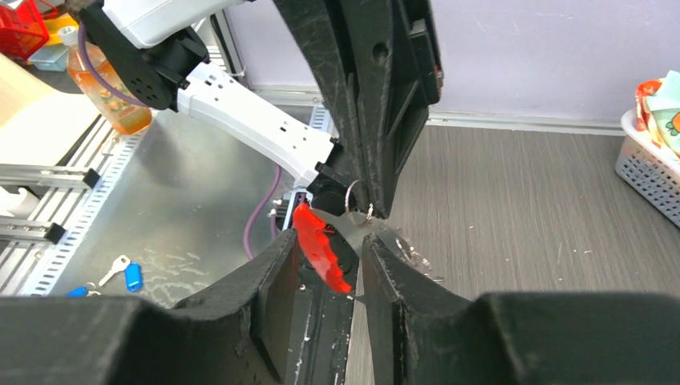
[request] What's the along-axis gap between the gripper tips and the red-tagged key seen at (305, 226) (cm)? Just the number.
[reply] 5.2
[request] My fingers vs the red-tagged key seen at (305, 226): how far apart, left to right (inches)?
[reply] left by 0.7
